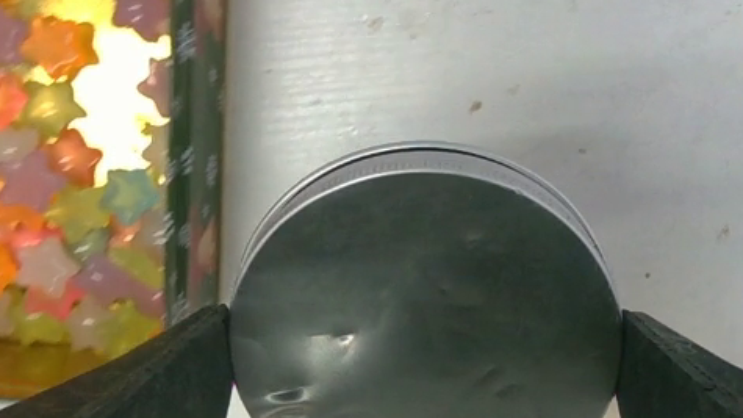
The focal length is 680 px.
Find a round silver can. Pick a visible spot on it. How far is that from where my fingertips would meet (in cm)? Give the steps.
Where the fingertips would meet: at (422, 320), depth ≈ 14.9 cm
Round silver can: at (424, 323), depth ≈ 13.3 cm
Ahead = object depth - fingertip depth = 13.3 - 14.9 = -1.6 cm
Right of the fingertips ≈ 0.1 cm
Down from the fingertips ≈ -0.1 cm
Distance = √(ahead² + right² + down²) = √((-1.6)² + 0.1² + (-0.1)²) = 1.6 cm
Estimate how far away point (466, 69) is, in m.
0.245
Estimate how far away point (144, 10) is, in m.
0.228
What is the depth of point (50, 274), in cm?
24.0
